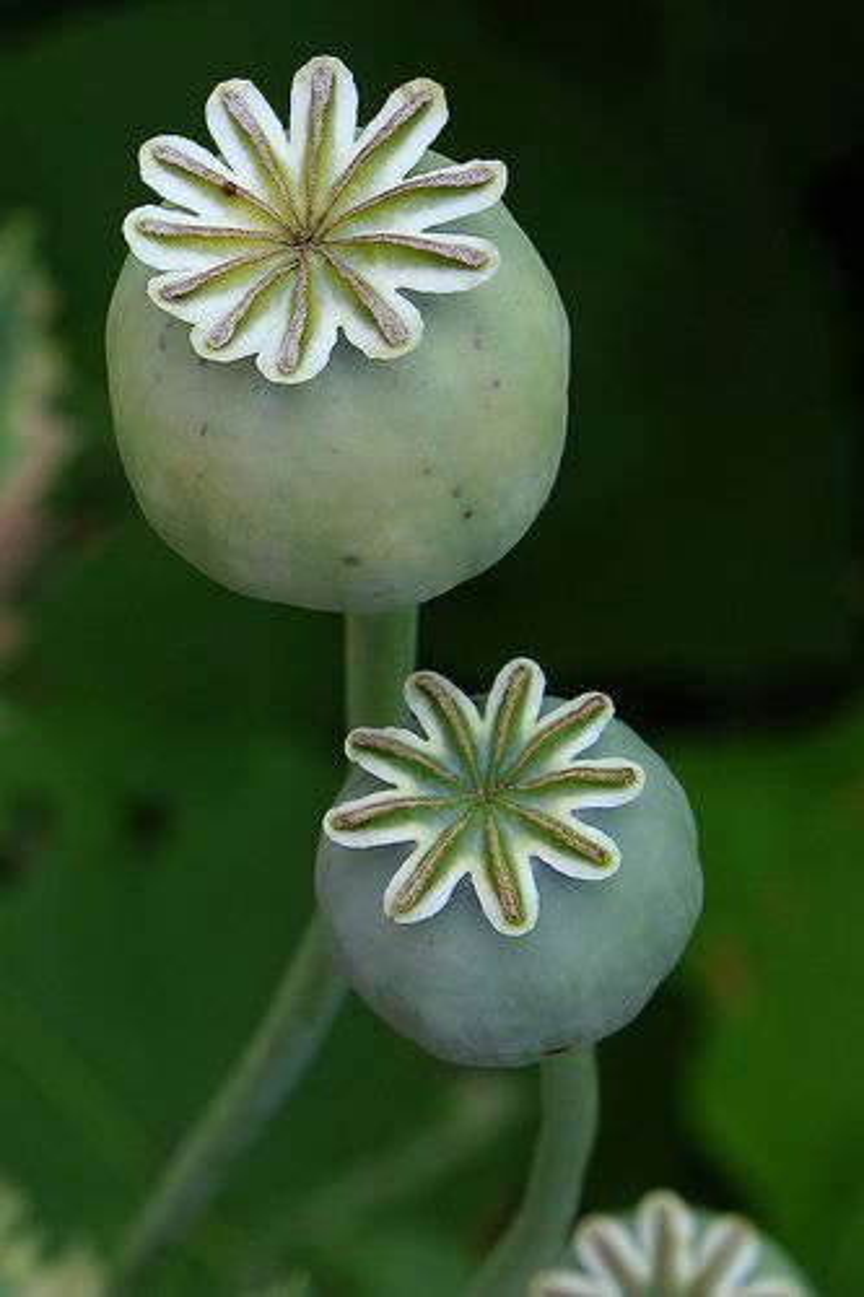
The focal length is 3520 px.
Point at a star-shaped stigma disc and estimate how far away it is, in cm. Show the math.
Position in the image: (310, 224)
Endpoints: (136, 255), (504, 182)
Span in the image = sqrt((504 - 136)^2 + (255 - 182)^2) = 375 px
Physical span: about 3.1 cm
Distance from the camera = focal length * physical span / span in the image = 3520 * 3.1 / 375 = 29.1 cm
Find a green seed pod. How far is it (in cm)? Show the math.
Position in the image: (310, 398)
Endpoints: (299, 76), (387, 605)
Span in the image = sqrt((387 - 299)^2 + (605 - 76)^2) = 536 px
Physical span: about 4.4 cm
Distance from the camera = focal length * physical span / span in the image = 3520 * 4.4 / 536 = 28.9 cm
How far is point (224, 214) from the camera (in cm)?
29.5
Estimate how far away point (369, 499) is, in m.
0.284
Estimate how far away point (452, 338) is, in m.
0.285
